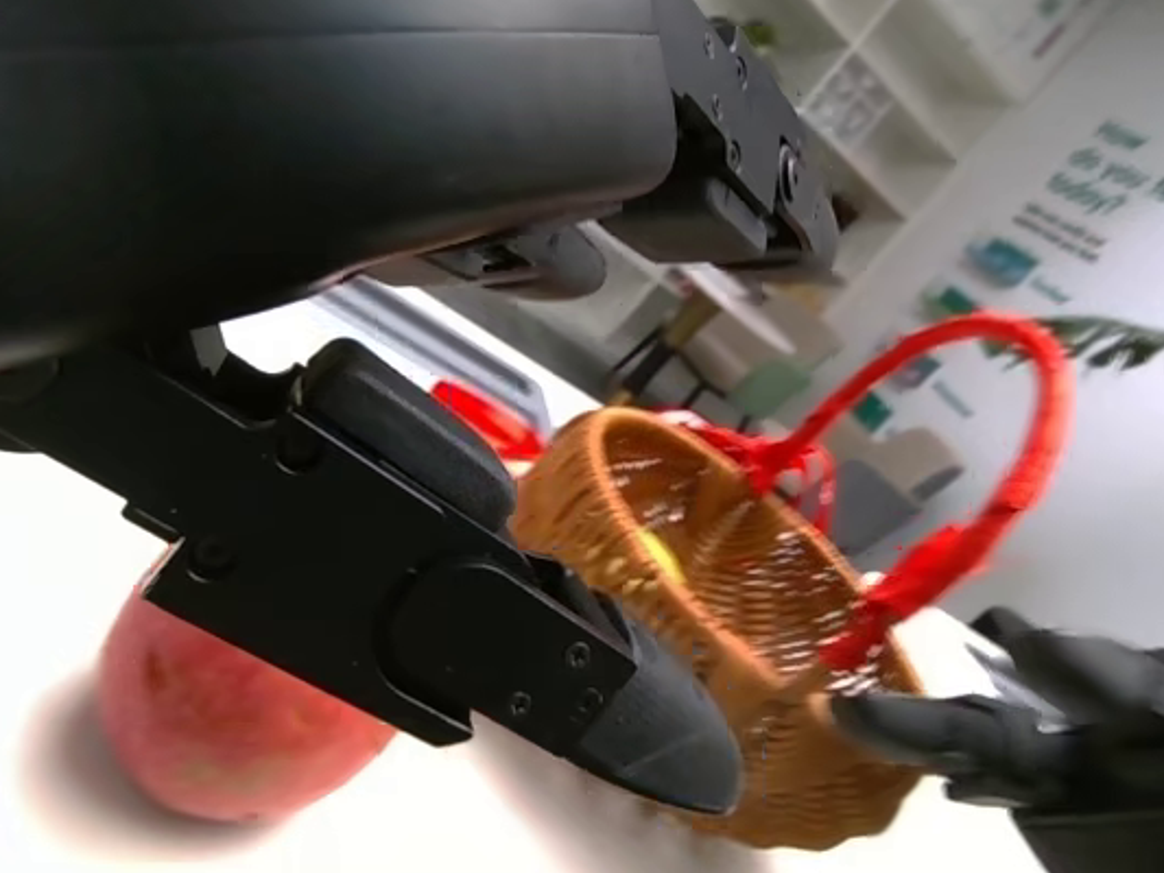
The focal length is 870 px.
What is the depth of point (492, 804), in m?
0.28
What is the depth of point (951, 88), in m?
3.88
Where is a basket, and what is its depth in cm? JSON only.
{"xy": [767, 607], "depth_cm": 40.4}
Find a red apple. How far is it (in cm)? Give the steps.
Pixel: (228, 738)
Edges: (101, 669), (327, 793)
Apparent span = sqrt((327 - 101)^2 + (793 - 669)^2) = 258 px
Real span ≈ 5.7 cm
Depth = focal length * real span / apparent span = 870 * 5.7 / 258 = 19.2 cm
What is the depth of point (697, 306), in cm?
333.4
